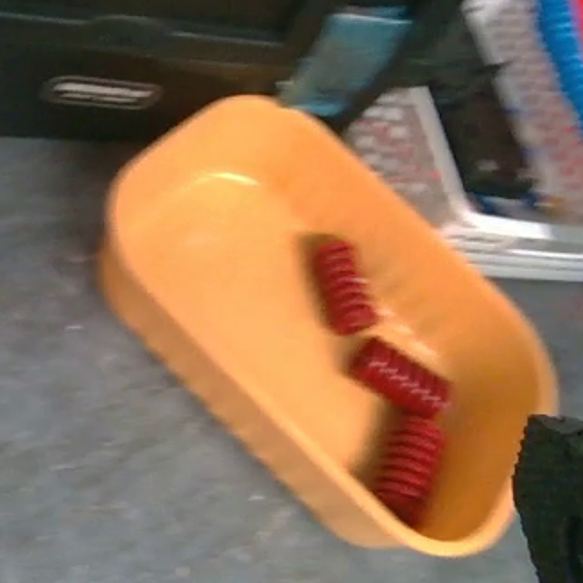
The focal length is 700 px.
How far is the orange bin at (217, 208) from my fingertips? Answer in inches.
13.7
How far do the arm's fingertips sit from the large red spring at (348, 311)? Answer in inches.
12.9
